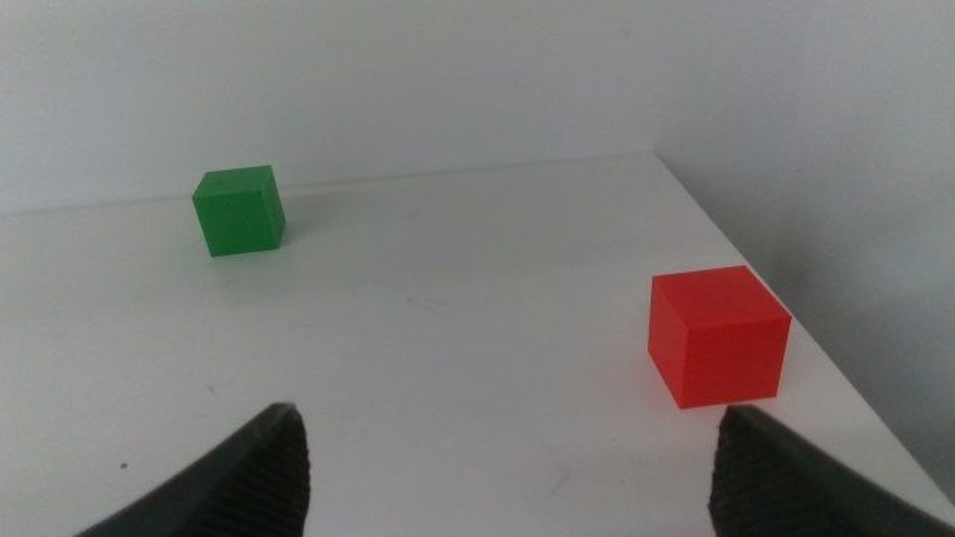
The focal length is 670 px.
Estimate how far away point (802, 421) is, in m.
0.326
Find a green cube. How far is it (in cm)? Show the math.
Location: (239, 211)
Opposite edges: (233, 168), (245, 252)
Size in pixels = sqrt((245 - 233)^2 + (252 - 168)^2) = 85 px
Physical size ≈ 6.8 cm
Depth = focal length * physical size / size in pixels = 670 * 6.8 / 85 = 53.6 cm
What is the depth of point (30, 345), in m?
0.439
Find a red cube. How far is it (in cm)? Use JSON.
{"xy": [716, 336], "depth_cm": 31.5}
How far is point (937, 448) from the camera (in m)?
0.487
